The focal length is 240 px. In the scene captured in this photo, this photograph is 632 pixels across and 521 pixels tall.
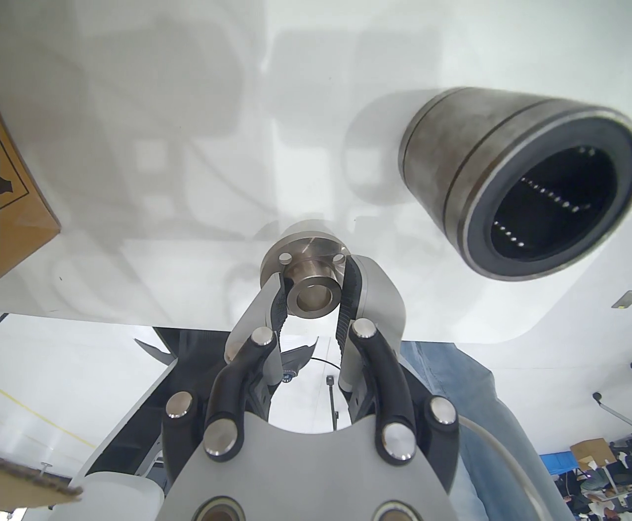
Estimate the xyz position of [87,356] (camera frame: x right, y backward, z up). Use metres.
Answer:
(-1.308, -1.354, -0.565)

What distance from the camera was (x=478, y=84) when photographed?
0.336ft

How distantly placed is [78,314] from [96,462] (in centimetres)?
37.7

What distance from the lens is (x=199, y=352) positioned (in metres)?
0.62

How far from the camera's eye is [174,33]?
3.77 inches

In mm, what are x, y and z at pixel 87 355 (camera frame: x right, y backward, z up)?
(-1307, -1351, -558)

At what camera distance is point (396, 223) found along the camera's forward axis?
149mm

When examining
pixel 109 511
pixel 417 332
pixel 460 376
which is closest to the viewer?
pixel 417 332

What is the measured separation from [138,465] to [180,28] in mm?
695

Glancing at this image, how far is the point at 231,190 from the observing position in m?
0.14

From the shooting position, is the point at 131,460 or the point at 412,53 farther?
the point at 131,460

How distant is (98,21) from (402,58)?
0.448 feet

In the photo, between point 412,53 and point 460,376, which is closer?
point 412,53

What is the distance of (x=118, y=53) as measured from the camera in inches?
3.94

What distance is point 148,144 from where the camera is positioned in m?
0.13

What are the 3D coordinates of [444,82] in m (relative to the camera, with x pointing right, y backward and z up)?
(0.062, -0.103, 0.081)

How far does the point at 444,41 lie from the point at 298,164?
0.278 ft

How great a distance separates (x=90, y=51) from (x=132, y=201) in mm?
78

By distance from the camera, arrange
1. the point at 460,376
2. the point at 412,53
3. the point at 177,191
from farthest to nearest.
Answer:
the point at 460,376 > the point at 177,191 > the point at 412,53

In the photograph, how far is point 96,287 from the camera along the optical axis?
0.610 feet

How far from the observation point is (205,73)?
4.13 inches

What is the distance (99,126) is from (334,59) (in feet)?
0.41
